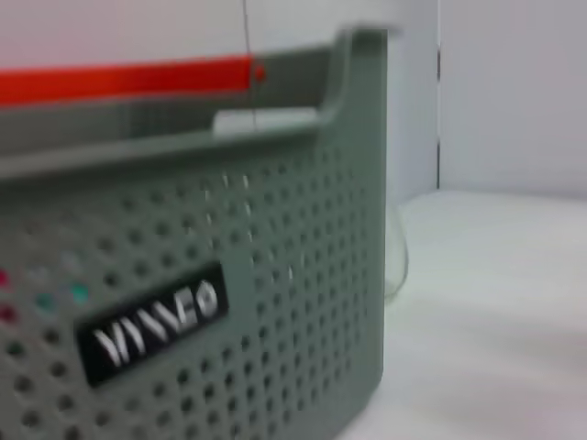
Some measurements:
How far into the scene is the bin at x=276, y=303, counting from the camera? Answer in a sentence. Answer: That's 23.0 centimeters.
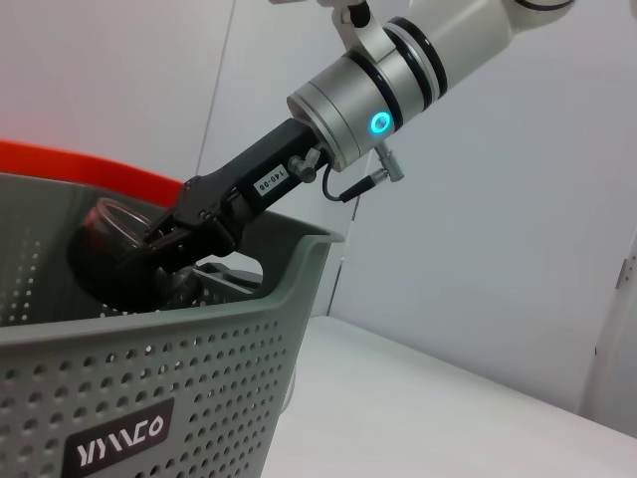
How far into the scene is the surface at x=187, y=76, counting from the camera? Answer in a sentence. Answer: That's 59.4 centimeters.
